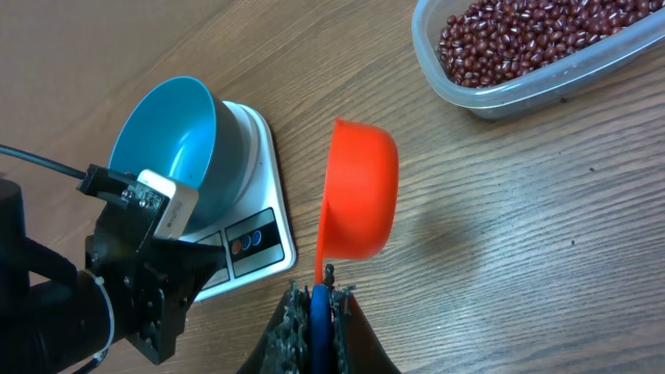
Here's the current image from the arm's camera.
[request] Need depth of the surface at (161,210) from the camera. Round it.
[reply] Close to 22 centimetres.
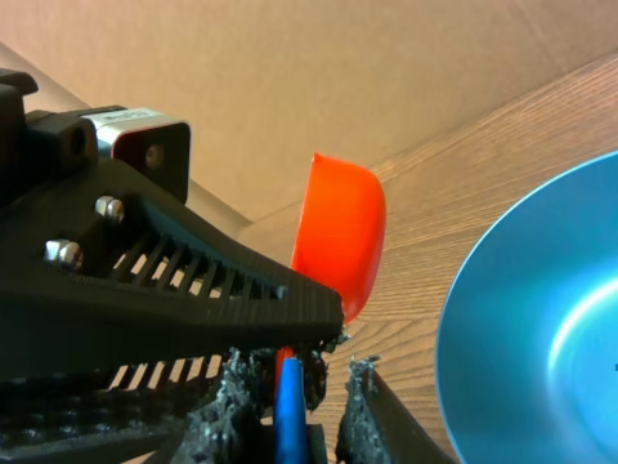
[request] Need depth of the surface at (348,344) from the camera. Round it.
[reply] Close to 44 centimetres.
